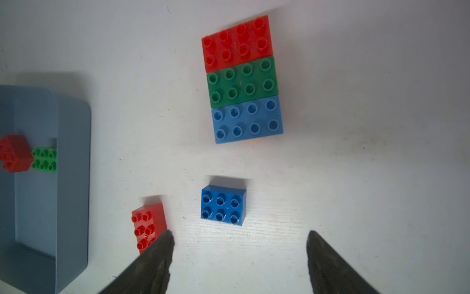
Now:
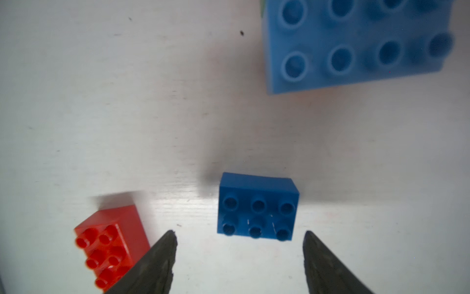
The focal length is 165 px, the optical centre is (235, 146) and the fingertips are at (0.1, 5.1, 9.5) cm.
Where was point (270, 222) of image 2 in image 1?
[227, 212]
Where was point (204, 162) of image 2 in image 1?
[198, 178]
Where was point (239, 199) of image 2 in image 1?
[210, 197]
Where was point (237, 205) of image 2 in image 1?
[209, 201]
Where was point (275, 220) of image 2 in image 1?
[229, 211]
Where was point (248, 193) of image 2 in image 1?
[215, 194]
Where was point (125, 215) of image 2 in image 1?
[156, 208]
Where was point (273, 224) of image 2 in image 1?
[228, 213]
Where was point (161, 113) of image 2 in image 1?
[178, 152]
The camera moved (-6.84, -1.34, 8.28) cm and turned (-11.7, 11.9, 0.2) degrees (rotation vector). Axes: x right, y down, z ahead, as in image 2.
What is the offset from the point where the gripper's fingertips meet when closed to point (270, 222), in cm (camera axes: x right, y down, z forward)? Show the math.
Same point in image 1: (227, 212)
Lens distortion: small
With the camera's turn undone = (227, 212) rotated by (11.7, -11.9, -0.2) degrees = (193, 177)
Disparity in x = 193 - 270 = -77 px
Pixels from centre = 193 - 235 = -42 px
Depth = (focal length * move right - pixels from centre * move ahead) / disparity = (165 * (-6.84) - (-42) * 8.28) / (-77) = (-1128.6 - (-347.76)) / (-77) = -780.84 / (-77) = 10.1 cm
Right of the camera ~ 2.1 cm
Down from the camera ~ 4.4 cm
From the fingertips = (right, down, depth) - fingertips = (2.1, 4.4, 10.1) - (0.1, 5.1, 9.5) = (2.0, -0.7, 0.6) cm
Between the fingers? maybe
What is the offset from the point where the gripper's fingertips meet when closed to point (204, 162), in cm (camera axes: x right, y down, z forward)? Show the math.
Same point in image 1: (198, 178)
Lens distortion: small
With the camera's turn undone = (198, 178) rotated by (11.7, -11.9, -0.2) degrees = (161, 145)
Disparity in x = 161 - 204 = -43 px
Pixels from centre = 161 - 235 = -74 px
Depth = (focal length * move right - pixels from centre * move ahead) / disparity = (165 * (-6.84) - (-74) * 8.28) / (-43) = (-1128.6 - (-612.72)) / (-43) = -515.88 / (-43) = 12.0 cm
Right of the camera = (x - centre x) * depth / focal length = (204 - 235) * 12.0 / 165 = -2.3 cm
Down from the camera = (y - centre y) * depth / focal length = (162 - 146) * 12.0 / 165 = 1.2 cm
From the fingertips = (right, down, depth) - fingertips = (-2.3, 1.2, 12.0) - (0.1, 5.1, 9.5) = (-2.4, -3.9, 2.5) cm
Between the fingers? no
